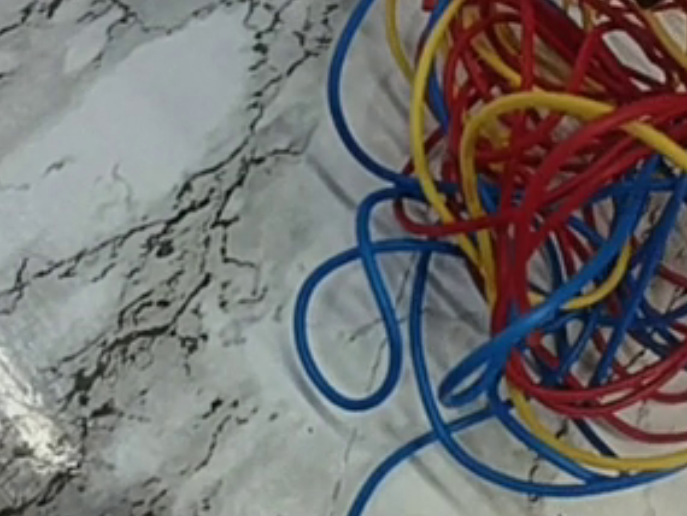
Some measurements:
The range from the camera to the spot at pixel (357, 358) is 5.4in.
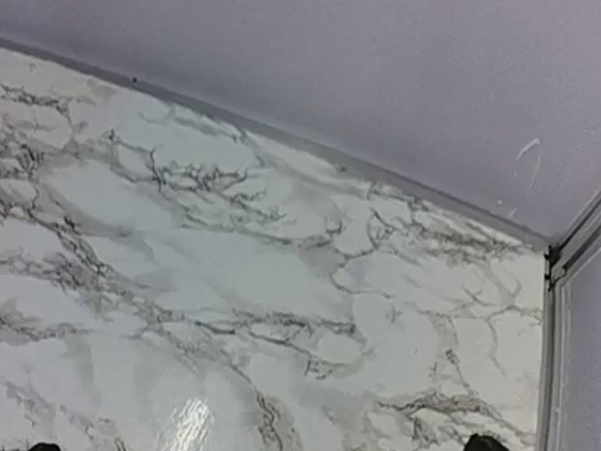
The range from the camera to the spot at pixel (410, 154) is 20.5in.
